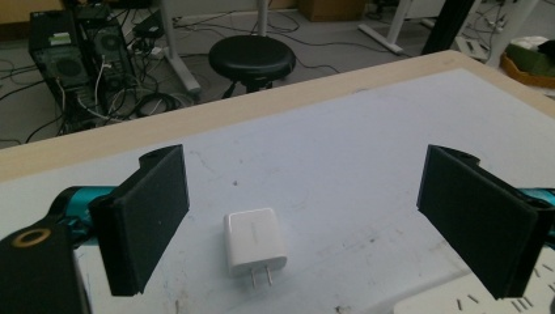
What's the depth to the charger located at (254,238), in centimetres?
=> 23 centimetres
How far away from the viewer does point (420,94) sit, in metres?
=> 0.47 metres
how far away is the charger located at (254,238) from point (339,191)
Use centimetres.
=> 12 centimetres
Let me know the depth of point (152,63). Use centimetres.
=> 170 centimetres
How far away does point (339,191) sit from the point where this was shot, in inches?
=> 12 inches
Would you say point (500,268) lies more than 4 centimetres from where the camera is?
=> Yep
